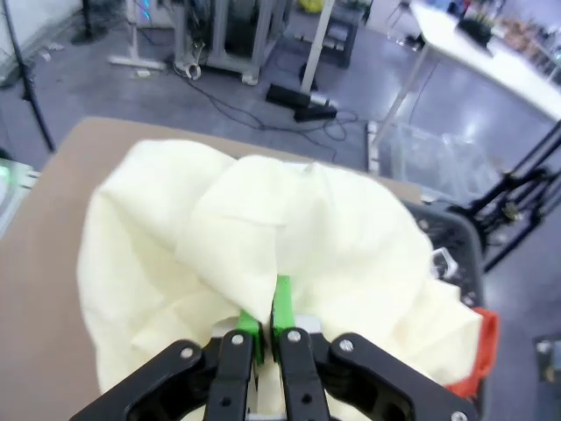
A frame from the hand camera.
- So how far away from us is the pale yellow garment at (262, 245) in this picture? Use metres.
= 0.125
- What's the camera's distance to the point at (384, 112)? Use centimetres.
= 213.5
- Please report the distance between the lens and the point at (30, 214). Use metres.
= 0.351
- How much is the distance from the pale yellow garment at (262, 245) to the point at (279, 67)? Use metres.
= 2.353
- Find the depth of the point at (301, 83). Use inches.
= 83.3
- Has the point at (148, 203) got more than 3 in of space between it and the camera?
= yes
